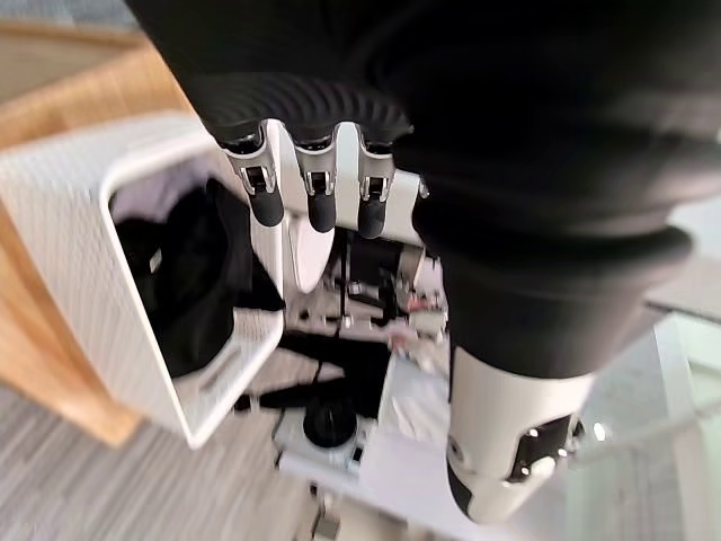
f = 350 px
* **range to the spot at (548, 327):** 60 millimetres
* **farthest of the spot at (185, 307) and the spot at (276, 95):** the spot at (185, 307)
* **nearest pick (the spot at (376, 209), the spot at (489, 365)):** the spot at (489, 365)
* **the spot at (346, 94) z distance from camera:** 74 millimetres
* **estimated depth of the spot at (366, 175):** 143 millimetres
